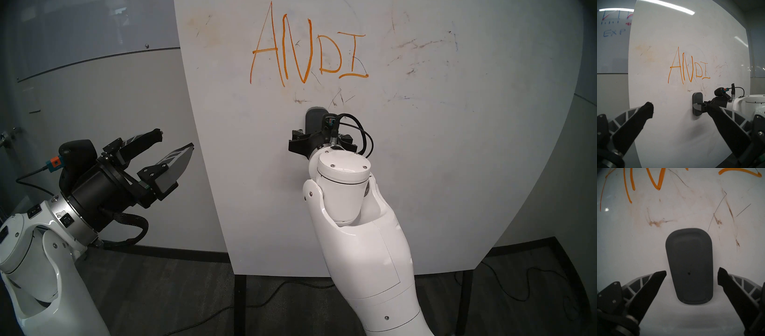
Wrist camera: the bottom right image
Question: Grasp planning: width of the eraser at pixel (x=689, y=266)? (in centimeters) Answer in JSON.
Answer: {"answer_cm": 5.9}

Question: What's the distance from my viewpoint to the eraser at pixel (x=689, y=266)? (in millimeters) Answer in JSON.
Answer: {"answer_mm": 108}

